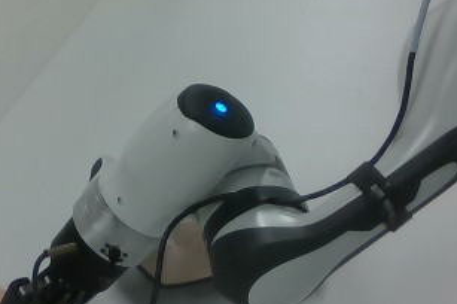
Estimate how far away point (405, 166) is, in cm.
74.6
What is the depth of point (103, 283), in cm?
87.2
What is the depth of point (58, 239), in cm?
87.8
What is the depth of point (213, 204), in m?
0.82
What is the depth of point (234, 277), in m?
0.78
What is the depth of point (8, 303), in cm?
88.5
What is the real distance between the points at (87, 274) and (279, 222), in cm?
19.4
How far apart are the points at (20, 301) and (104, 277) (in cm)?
8.4
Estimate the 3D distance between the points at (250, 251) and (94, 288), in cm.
17.6
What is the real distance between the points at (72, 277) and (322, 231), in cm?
24.4
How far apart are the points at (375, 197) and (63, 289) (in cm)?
32.0
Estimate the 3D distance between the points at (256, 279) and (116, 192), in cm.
14.5
